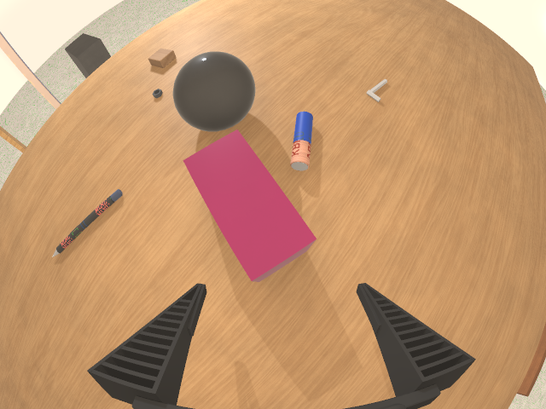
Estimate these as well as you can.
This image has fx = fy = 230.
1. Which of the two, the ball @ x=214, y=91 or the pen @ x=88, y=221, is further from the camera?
The pen
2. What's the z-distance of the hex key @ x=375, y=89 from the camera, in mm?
206 mm
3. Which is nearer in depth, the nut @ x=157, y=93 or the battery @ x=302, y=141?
The battery
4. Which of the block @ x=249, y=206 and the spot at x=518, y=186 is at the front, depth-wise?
The block @ x=249, y=206
